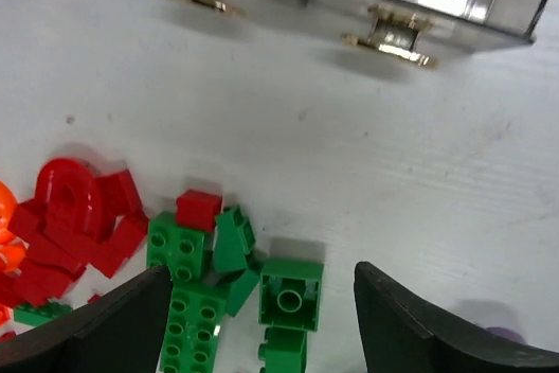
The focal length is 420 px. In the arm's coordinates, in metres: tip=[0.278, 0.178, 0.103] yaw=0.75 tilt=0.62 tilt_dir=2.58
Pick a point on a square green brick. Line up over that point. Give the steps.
Square green brick: pixel (176, 247)
Going straight down, the gripper lands at: (294, 212)
Gap right in the picture ≈ -0.060 m
Gap up in the picture ≈ -0.016 m
Picture right, in the arm's axes = (cos(yaw), sin(yaw)) = (cos(0.75), sin(0.75)) = (0.732, 0.682)
Picture up, in the arm's axes = (-sin(yaw), cos(yaw)) = (-0.682, 0.732)
Move = gap right · picture right + gap up · picture up = -0.060 · (0.732, 0.682) + (-0.016) · (-0.682, 0.732) = (-0.033, -0.053) m
Target = tip + move = (0.278, 0.178) + (-0.033, -0.053) = (0.245, 0.125) m
Distance to move = √((-0.033)² + (-0.053)²) = 0.062 m
Lined up before the move (within 0.02 m)? 0.062 ≥ 0.02, so no
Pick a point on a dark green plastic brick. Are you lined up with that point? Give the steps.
Dark green plastic brick: pixel (197, 304)
Going straight down, the gripper lands at: (294, 212)
Gap right in the picture ≈ -0.048 m
Gap up in the picture ≈ -0.046 m
Picture right, in the arm's axes = (cos(yaw), sin(yaw)) = (cos(0.75), sin(0.75)) = (0.732, 0.682)
Picture up, in the arm's axes = (-sin(yaw), cos(yaw)) = (-0.682, 0.732)
Move = gap right · picture right + gap up · picture up = -0.048 · (0.732, 0.682) + (-0.046) · (-0.682, 0.732) = (-0.004, -0.066) m
Target = tip + move = (0.278, 0.178) + (-0.004, -0.066) = (0.274, 0.112) m
Distance to move = √((-0.004)² + (-0.066)²) = 0.066 m
Lined up (within 0.02 m)? 0.066 ≥ 0.02, so no
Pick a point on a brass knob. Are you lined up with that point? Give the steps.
Brass knob: pixel (395, 34)
Going straight down, the gripper lands at: (294, 212)
Gap right in the picture ≈ 0.045 m
Gap up in the picture ≈ 0.082 m
Picture right, in the arm's axes = (cos(yaw), sin(yaw)) = (cos(0.75), sin(0.75)) = (0.732, 0.682)
Picture up, in the arm's axes = (-sin(yaw), cos(yaw)) = (-0.682, 0.732)
Move = gap right · picture right + gap up · picture up = 0.045 · (0.732, 0.682) + 0.082 · (-0.682, 0.732) = (-0.023, 0.091) m
Target = tip + move = (0.278, 0.178) + (-0.023, 0.091) = (0.255, 0.269) m
Distance to move = √((-0.023)² + 0.091²) = 0.094 m
Lined up (within 0.02 m)? 0.094 ≥ 0.02, so no
